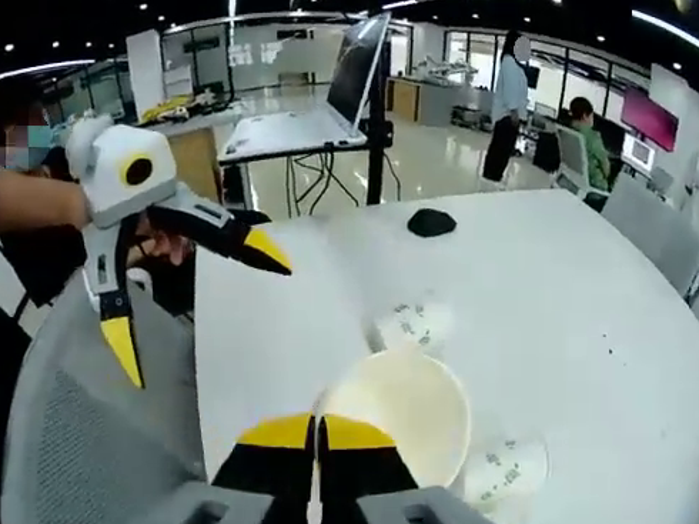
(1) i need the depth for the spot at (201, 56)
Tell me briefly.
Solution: 4.251m or so.
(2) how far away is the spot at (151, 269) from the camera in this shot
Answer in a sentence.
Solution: Its depth is about 0.641m.
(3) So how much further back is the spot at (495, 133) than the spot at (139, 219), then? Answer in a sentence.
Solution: It's 2.190m deeper.
